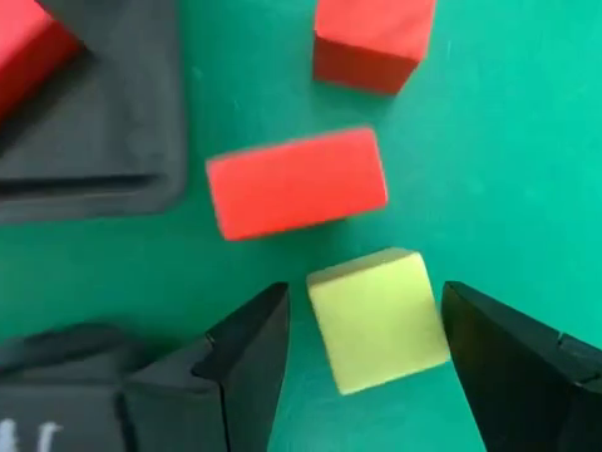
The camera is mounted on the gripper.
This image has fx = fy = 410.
Question: Determine which of the red cube at [371, 45] and the yellow-green cube at [376, 319] is farther from the gripper's fingertips and name it.
Answer: The red cube.

Question: Suppose the red bar doesn't move. Would the gripper need to move left to come in line with it? (Y/N)
Answer: Y.

Question: In which vertical direction, as seen in the image, should the gripper move to get farther from the red bar?
Answer: Down.

Question: The red bar doesn't move, so does the red cube at [371, 45] have to travel farther from the camera or closer to the camera to get to it?
Answer: Closer.

